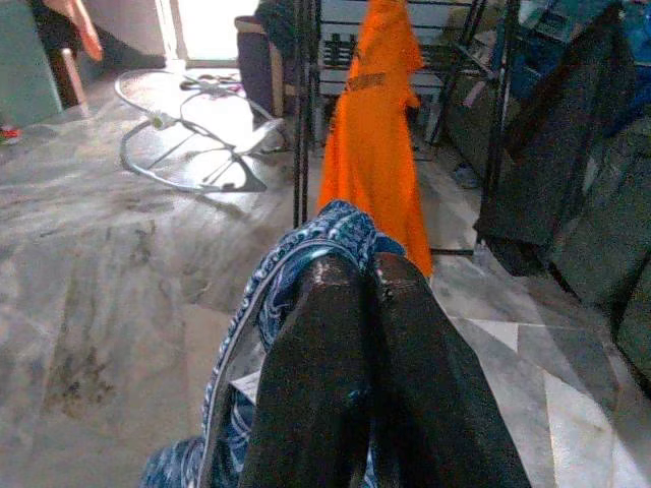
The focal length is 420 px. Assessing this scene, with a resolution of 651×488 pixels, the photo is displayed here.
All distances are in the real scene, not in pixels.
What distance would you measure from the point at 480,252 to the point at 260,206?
75.1 cm

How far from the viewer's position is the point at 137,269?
3.892 feet

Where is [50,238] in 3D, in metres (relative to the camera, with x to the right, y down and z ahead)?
(-0.870, -0.012, 1.274)

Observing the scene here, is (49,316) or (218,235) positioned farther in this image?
(218,235)

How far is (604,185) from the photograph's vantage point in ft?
3.337

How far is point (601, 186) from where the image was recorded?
1027 millimetres

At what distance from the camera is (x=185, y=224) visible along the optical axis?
4.495 feet

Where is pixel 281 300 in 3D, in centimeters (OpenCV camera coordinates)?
(-1.0, 1.2, 8.7)

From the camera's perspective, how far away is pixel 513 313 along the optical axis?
113.1 centimetres

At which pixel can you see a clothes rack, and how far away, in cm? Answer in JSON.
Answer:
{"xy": [304, 113], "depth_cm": 112.5}

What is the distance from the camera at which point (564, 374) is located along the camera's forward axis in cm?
98.7

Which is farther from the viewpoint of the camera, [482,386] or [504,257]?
[504,257]

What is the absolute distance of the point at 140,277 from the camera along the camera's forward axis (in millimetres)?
1164

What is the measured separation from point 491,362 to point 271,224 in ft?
2.592

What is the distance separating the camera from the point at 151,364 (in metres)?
0.942

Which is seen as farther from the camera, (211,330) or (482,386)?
(211,330)

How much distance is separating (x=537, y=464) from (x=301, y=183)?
857 millimetres

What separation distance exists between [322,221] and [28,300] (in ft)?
4.114
